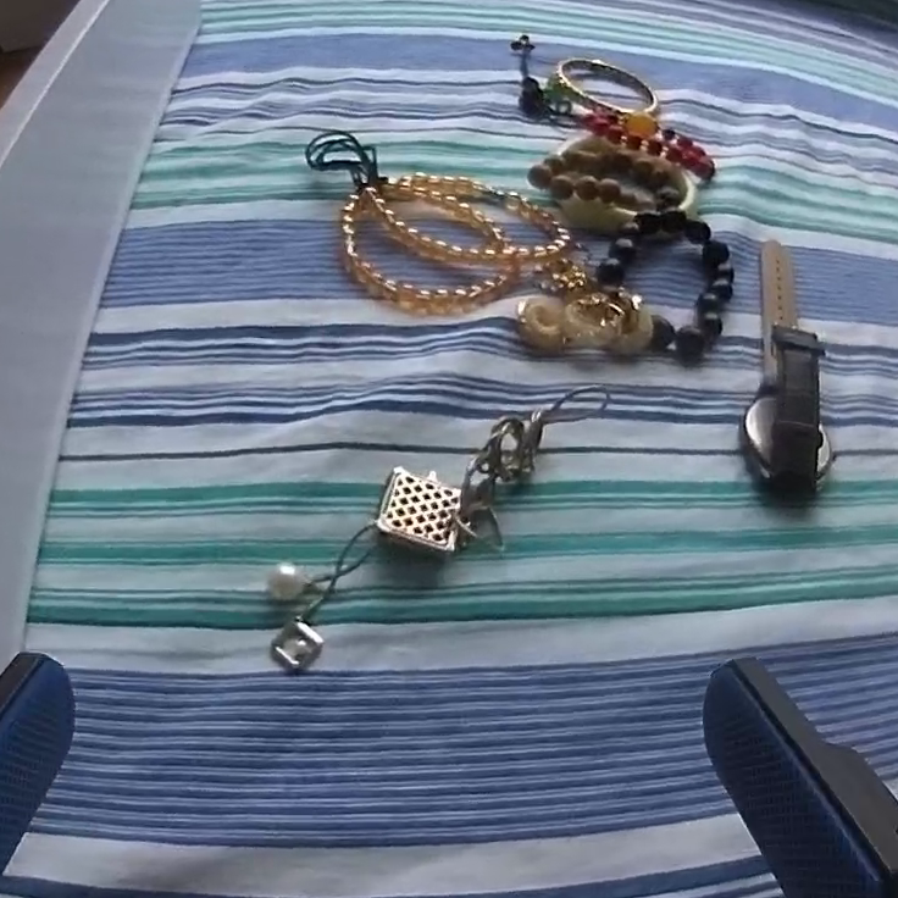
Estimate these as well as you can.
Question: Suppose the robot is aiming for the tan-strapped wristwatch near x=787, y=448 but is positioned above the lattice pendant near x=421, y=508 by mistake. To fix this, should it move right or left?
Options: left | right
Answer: right

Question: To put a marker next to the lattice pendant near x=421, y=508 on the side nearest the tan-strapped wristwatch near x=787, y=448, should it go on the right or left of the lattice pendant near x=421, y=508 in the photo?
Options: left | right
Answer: right

